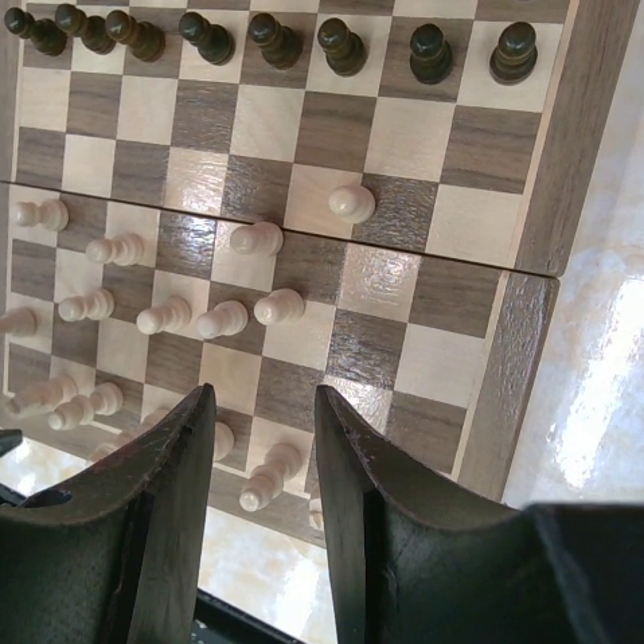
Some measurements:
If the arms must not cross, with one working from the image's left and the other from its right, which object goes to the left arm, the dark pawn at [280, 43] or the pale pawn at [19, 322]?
the pale pawn
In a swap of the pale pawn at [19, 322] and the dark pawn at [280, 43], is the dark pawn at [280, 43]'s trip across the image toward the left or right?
left
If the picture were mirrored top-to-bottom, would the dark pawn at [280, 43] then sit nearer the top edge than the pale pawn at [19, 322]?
no
